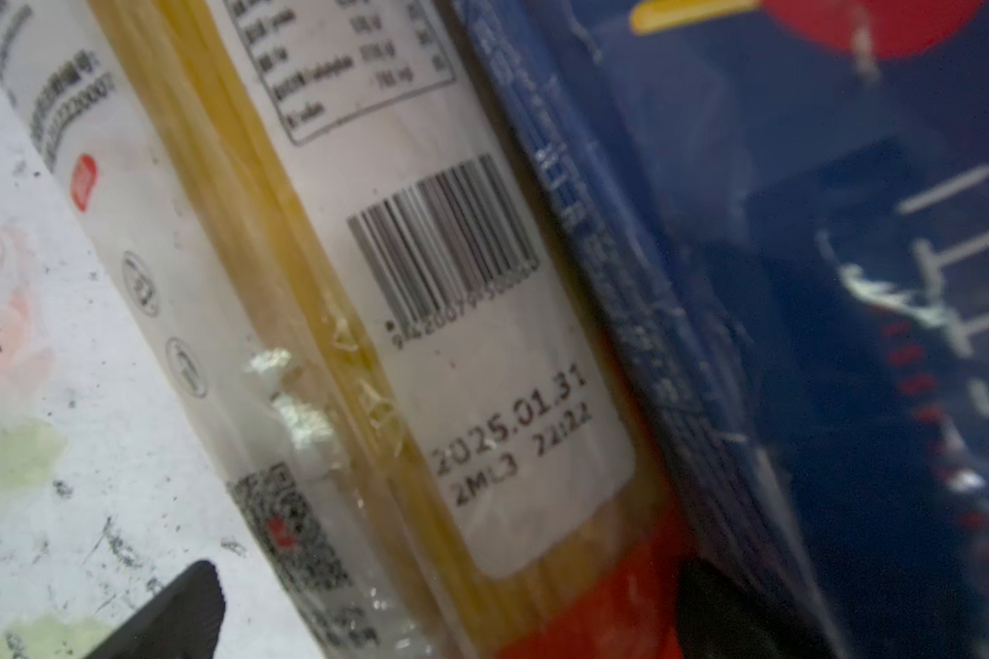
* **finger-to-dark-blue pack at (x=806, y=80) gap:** 4 inches
